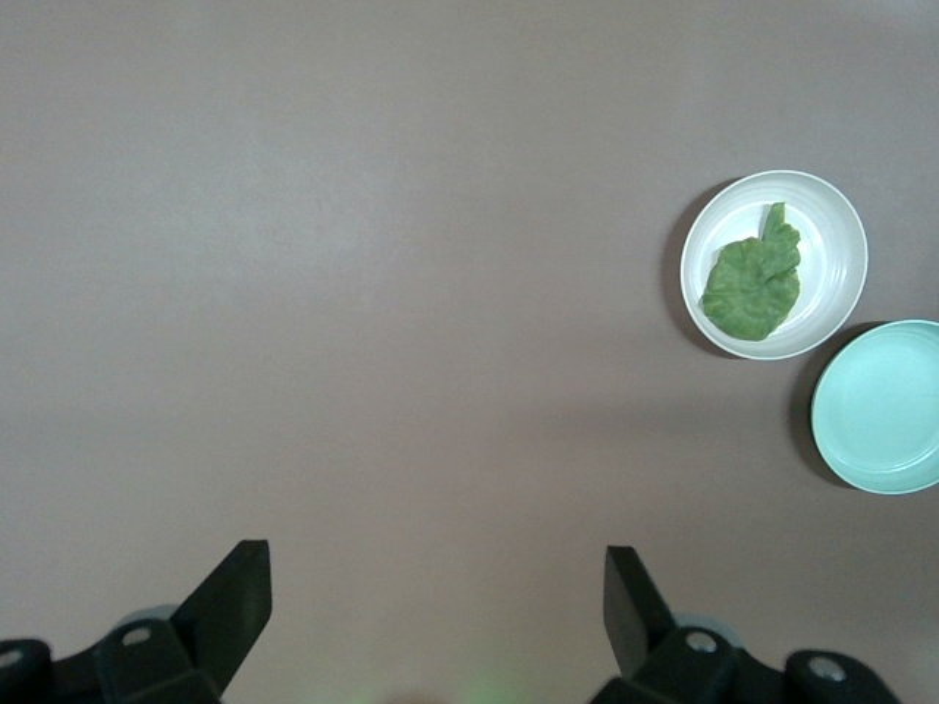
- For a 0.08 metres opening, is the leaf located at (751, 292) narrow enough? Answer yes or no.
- No
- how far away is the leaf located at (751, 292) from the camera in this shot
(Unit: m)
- About 0.606 metres.
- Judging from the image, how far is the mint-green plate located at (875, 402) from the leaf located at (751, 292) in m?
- I'd say 0.198 metres.
